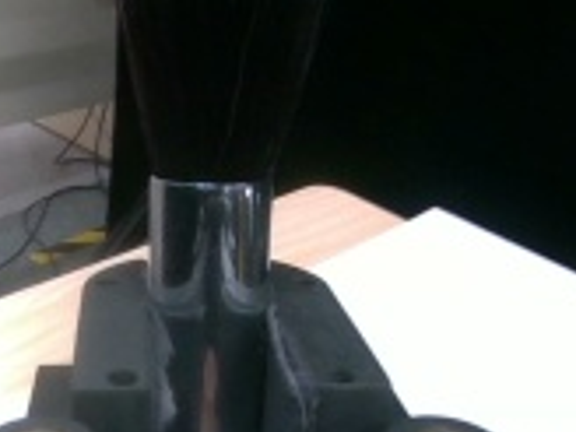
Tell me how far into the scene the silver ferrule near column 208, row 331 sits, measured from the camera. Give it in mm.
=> The silver ferrule near column 208, row 331 sits about 88 mm away.
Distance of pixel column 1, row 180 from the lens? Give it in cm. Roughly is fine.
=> Close to 187 cm.
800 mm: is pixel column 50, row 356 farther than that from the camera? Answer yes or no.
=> no
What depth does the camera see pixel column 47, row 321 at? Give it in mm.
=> Its depth is about 430 mm.
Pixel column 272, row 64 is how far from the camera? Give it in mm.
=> I'd estimate 84 mm.
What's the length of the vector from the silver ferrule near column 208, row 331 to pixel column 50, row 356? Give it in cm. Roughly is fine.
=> Looks like 34 cm.
